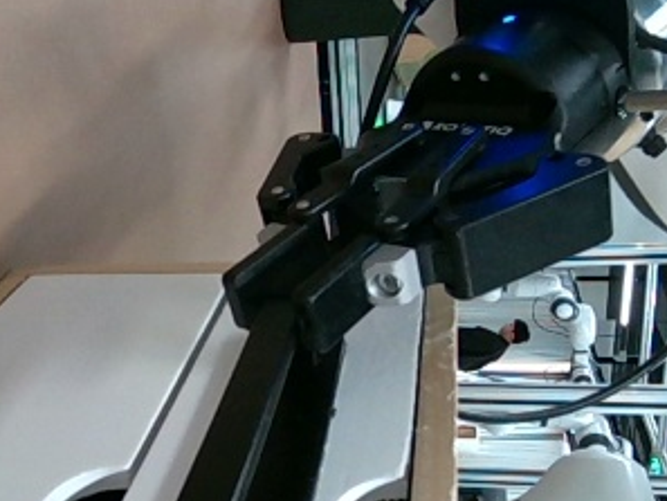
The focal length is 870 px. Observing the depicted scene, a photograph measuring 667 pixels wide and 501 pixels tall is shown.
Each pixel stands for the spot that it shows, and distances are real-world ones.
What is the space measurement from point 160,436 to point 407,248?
3.93 inches

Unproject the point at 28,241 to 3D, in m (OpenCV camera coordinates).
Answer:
(-0.156, -0.005, 0.431)

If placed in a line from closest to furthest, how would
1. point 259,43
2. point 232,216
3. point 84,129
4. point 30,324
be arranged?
1. point 30,324
2. point 84,129
3. point 232,216
4. point 259,43

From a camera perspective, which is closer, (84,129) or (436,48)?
(436,48)

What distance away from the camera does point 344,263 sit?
0.284m

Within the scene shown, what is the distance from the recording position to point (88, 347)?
332 millimetres

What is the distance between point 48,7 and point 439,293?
26.9 cm

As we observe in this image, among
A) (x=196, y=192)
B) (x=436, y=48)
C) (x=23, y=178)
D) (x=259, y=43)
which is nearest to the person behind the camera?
(x=436, y=48)

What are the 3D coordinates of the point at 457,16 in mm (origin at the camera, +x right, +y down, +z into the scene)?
(47, -92, 362)

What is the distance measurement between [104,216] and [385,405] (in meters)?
0.309

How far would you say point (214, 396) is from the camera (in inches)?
11.32

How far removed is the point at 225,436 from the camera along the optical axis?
21.4 cm

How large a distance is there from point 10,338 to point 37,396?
0.053 m

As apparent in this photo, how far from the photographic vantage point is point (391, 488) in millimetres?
243

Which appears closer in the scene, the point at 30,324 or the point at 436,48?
the point at 30,324

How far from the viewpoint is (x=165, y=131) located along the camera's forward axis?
0.657m

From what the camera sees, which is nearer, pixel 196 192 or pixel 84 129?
pixel 84 129

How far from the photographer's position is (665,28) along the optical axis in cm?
36.1

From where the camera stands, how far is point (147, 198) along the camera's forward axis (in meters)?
0.612

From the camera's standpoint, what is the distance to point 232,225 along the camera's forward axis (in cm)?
86.4

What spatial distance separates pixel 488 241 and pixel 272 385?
0.095 meters

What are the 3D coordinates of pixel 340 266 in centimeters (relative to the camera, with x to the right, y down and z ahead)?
(0.1, 0.5, 28.4)

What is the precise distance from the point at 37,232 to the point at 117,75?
162 millimetres
